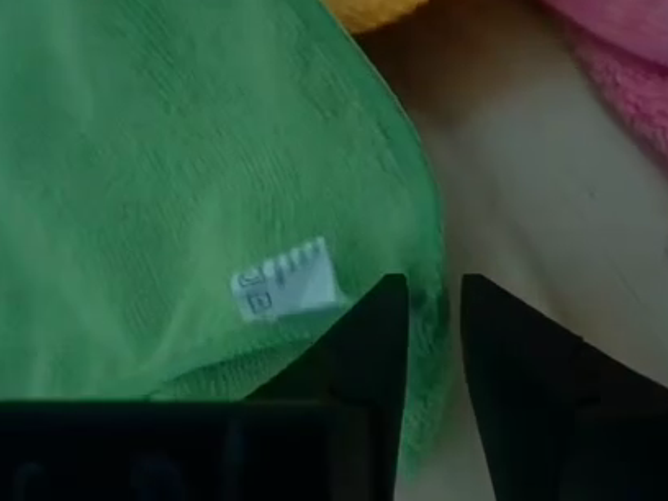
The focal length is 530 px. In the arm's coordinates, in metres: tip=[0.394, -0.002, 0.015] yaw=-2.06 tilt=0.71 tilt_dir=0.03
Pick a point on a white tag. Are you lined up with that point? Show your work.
White tag: at (282, 280)
Spot straight below the gripper: (454, 306)
Offset right in the image ~ -0.036 m
Offset up in the image ~ 0.006 m
Image right, in the arm's axes = (cos(yaw), sin(yaw)) = (cos(-2.06), sin(-2.06)) = (-0.470, -0.883)
Image up, in the arm's axes = (-sin(yaw), cos(yaw)) = (0.883, -0.470)
Move = offset right * image right + offset up * image up = -0.036 * (-0.470, -0.883) + 0.006 * (0.883, -0.470) = (0.022, 0.029) m
Target = tip + move = (0.394, -0.002) + (0.022, 0.029) = (0.416, 0.027) m
Distance to move = sqrt(0.022**2 + 0.029**2) = 0.036 m
Lined up (within 0.02 m)? 0.036 >= 0.02, so no
